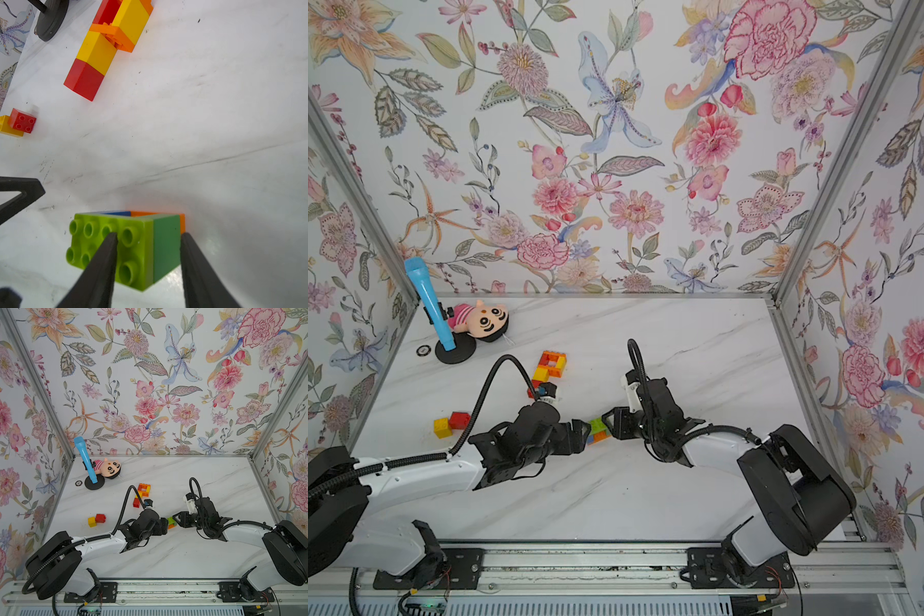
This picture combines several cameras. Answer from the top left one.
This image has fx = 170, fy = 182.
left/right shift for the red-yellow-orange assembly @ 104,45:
5.9 cm left
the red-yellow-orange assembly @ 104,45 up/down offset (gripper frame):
9.9 cm up
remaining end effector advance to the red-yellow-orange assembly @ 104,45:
19.5 cm
